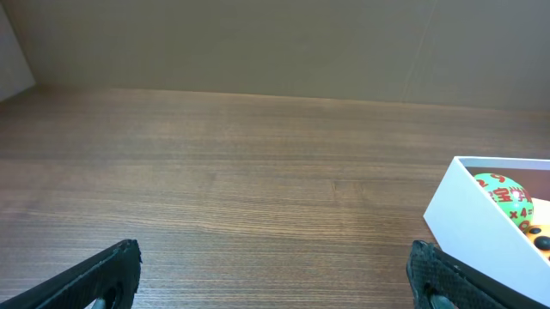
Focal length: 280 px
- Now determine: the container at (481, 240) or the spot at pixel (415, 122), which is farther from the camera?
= spot at pixel (415, 122)
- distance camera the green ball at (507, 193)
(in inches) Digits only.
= 10
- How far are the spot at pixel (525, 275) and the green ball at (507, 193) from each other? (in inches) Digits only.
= 3
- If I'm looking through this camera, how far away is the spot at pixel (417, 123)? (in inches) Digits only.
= 22
